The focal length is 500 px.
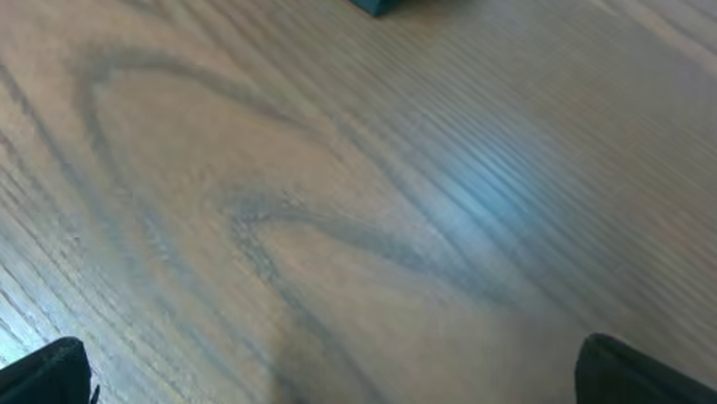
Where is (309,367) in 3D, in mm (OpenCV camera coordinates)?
(-17, 58, 174)

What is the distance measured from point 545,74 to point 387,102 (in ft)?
0.278

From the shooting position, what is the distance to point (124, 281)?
175mm

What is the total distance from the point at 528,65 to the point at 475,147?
61mm

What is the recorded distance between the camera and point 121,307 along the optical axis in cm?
17.1

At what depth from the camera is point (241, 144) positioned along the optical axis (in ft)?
0.677

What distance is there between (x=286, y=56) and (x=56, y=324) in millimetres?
146

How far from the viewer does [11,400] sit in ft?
0.228

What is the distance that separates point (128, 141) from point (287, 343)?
0.104m

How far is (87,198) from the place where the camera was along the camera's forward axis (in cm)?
18.5

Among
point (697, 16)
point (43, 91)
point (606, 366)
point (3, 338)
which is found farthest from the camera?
point (697, 16)

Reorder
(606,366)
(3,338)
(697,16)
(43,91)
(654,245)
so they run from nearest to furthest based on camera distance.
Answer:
(606,366) < (3,338) < (43,91) < (654,245) < (697,16)

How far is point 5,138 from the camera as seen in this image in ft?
0.618

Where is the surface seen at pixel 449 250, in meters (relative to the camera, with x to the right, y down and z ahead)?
(0.036, 0.019, 0.203)

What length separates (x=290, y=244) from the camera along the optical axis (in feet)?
0.629

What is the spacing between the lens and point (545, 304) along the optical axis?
0.201 m

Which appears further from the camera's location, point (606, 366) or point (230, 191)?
point (230, 191)

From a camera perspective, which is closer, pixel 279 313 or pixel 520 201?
pixel 279 313

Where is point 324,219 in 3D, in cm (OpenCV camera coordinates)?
(-1.4, 0.7, 19.9)

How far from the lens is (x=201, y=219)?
18.9 centimetres

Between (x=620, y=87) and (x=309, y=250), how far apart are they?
0.597ft

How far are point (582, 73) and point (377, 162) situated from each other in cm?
12.3

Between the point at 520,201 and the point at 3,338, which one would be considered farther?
the point at 520,201
